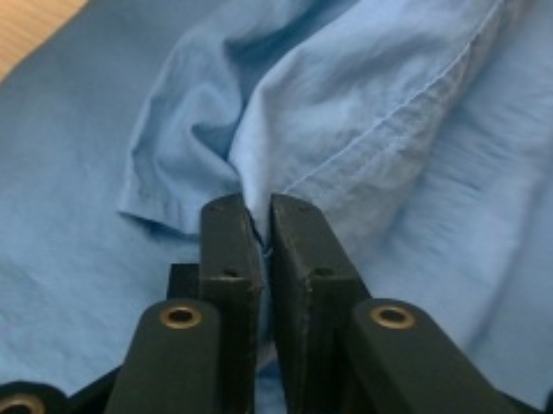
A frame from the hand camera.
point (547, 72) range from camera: 18.9 cm
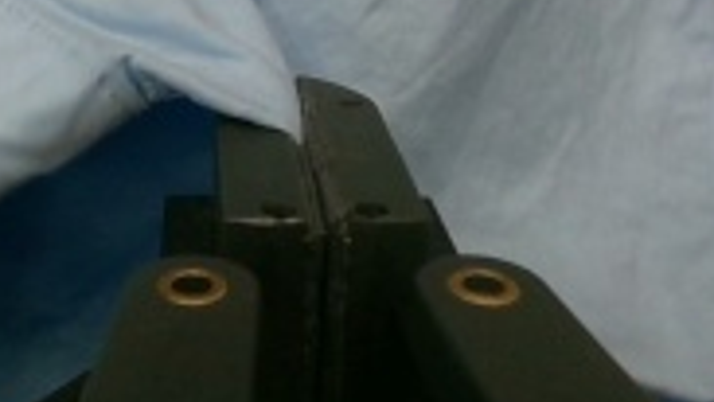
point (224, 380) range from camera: 6.0 cm
